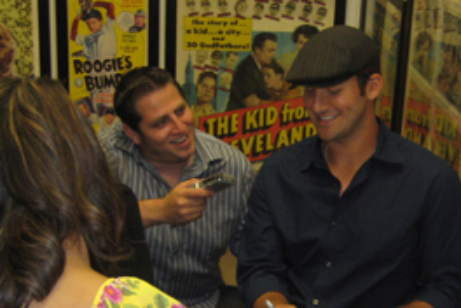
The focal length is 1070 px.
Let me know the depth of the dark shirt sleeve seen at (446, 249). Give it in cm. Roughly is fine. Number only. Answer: 243
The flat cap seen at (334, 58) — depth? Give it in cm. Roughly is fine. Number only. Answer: 245
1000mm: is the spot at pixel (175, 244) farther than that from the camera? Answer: yes
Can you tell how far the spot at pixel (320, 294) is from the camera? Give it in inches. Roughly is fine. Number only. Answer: 98
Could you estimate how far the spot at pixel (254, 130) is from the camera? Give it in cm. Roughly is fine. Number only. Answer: 396
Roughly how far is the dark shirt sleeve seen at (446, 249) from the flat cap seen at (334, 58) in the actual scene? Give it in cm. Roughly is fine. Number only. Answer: 50
